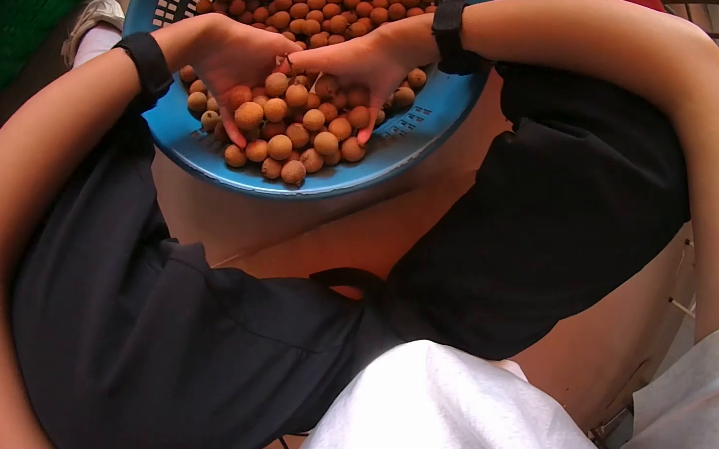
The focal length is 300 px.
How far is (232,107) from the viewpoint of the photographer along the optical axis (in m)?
0.234

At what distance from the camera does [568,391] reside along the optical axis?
2.648 ft

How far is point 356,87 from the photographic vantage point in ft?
0.893

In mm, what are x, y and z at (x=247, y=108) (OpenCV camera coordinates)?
(-97, -100, 230)

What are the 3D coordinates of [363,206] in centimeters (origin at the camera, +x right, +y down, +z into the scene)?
(0.6, -2.5, 41.2)

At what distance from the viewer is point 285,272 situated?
1.392ft

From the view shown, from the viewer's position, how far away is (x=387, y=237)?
417 millimetres

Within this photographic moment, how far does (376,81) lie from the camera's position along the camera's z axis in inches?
10.18

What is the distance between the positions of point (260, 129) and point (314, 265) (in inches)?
8.74

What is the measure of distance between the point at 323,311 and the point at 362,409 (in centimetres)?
13.2

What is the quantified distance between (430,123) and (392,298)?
217mm

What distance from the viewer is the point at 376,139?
1.047 feet

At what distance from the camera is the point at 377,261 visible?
0.420 meters

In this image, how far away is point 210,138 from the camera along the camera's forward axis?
0.279m

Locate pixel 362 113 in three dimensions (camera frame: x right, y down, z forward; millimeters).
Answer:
(2, -104, 267)
